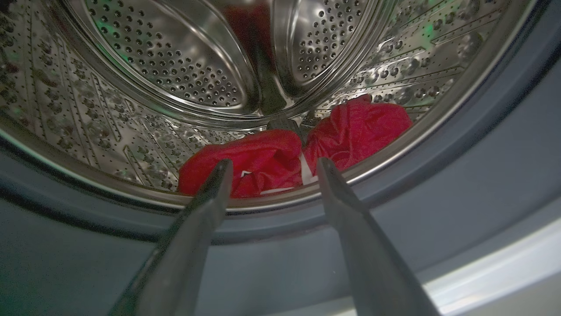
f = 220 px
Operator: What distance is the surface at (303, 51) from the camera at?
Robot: Looks like 438 millimeters.
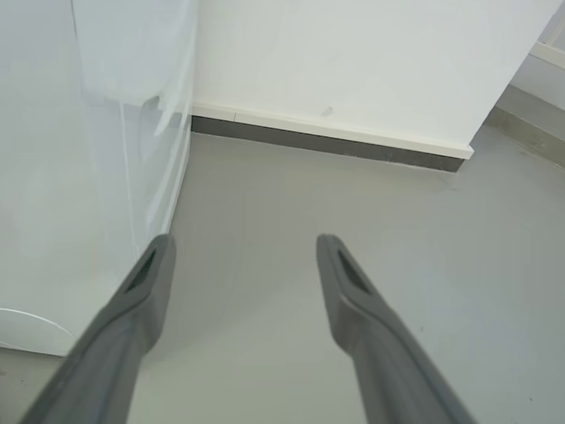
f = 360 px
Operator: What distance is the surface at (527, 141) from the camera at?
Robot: Looks like 1217 millimeters.
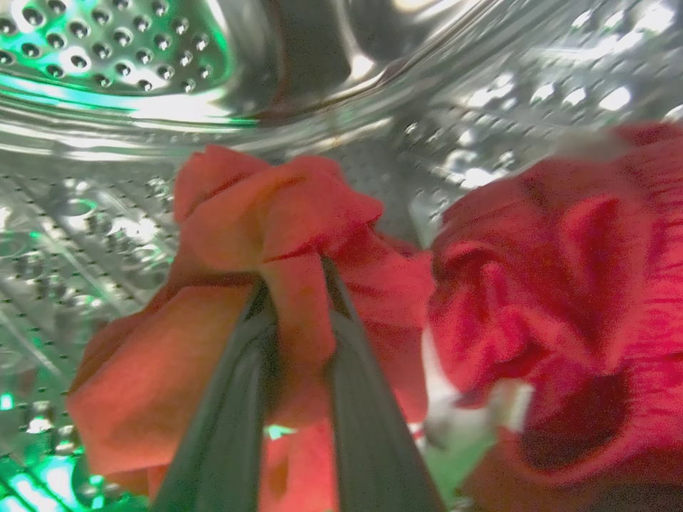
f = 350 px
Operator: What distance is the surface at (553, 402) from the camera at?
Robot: Looks like 155 millimeters.
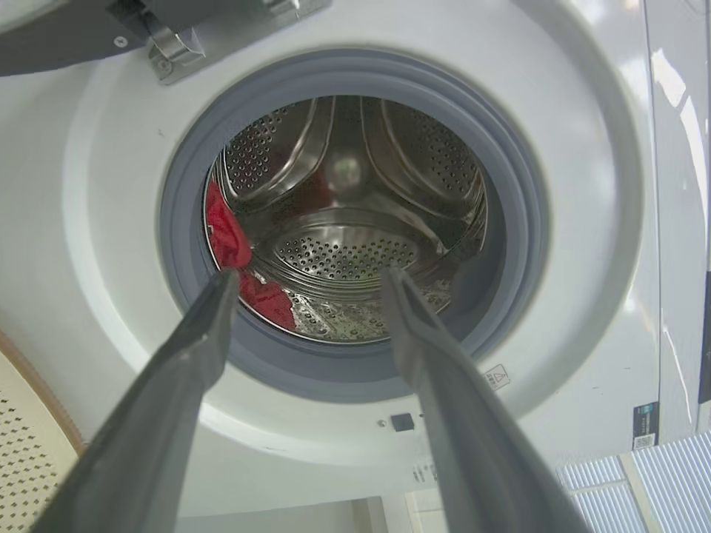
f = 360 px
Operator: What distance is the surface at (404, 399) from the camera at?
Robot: Looks like 407 millimeters.
